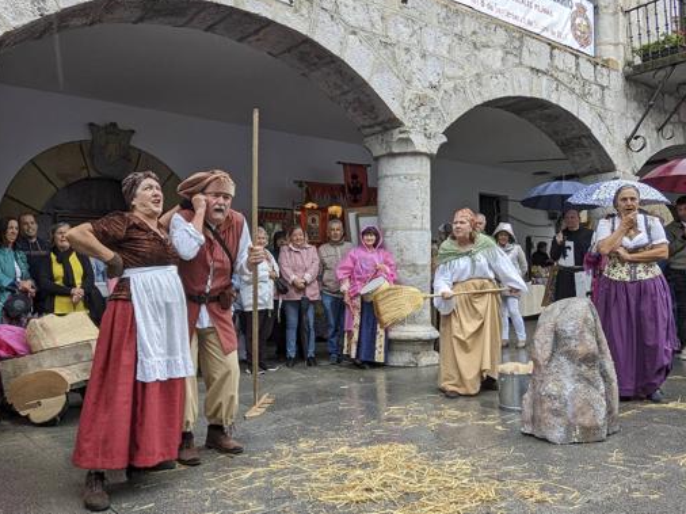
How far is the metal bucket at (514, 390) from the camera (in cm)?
469.1
